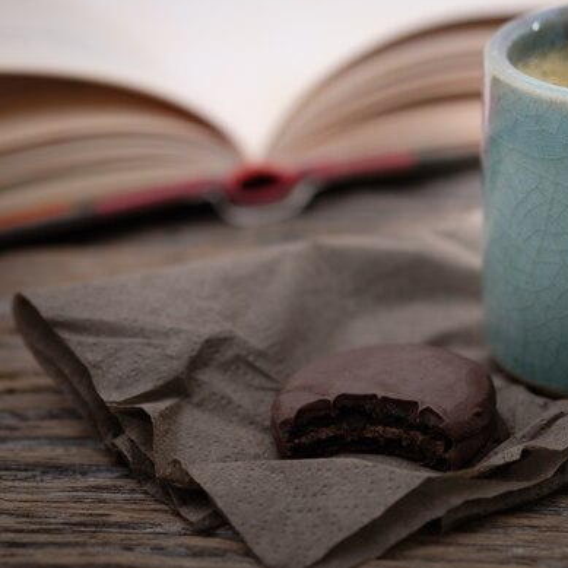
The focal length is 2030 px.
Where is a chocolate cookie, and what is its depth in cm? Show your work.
Pixel: (390, 406)
Endpoints: (273, 406), (495, 409)
Size in pixels = sqrt((495 - 273)**2 + (409 - 406)**2) = 222 px
True size ~ 4.8 cm
Distance = focal length * true size / size in pixels = 2030 * 4.8 / 222 = 43.9 cm
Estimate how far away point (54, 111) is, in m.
0.572
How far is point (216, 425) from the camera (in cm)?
45.4
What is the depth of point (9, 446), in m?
0.461
